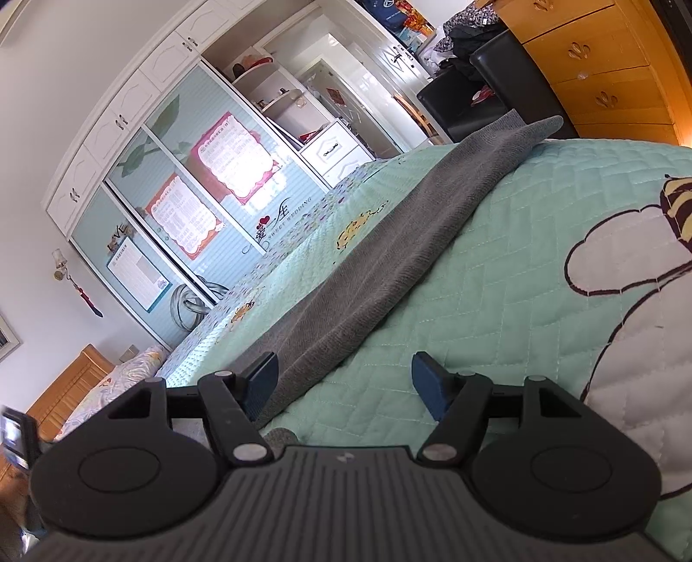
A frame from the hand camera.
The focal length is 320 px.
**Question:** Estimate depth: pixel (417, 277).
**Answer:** roughly 0.20 meters

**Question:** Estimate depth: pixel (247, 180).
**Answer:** roughly 2.29 meters

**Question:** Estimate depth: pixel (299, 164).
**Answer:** roughly 2.26 meters

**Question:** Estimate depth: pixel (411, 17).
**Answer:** roughly 1.75 meters

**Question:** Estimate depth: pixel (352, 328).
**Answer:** roughly 0.17 meters

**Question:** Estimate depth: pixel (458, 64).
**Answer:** roughly 1.17 meters

